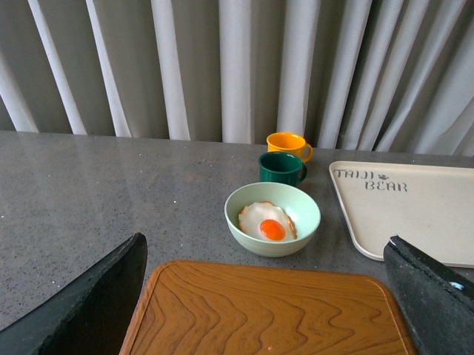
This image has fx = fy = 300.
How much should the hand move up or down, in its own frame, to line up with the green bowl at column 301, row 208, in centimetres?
18.2 down
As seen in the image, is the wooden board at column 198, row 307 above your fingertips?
no
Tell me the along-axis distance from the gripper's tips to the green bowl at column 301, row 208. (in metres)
0.278
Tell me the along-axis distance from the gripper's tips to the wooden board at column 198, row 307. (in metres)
0.130
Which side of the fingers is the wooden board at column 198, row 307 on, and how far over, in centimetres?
5.0 to the left
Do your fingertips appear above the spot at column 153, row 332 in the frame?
yes
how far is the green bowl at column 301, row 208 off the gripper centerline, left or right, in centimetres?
8.8 to the right
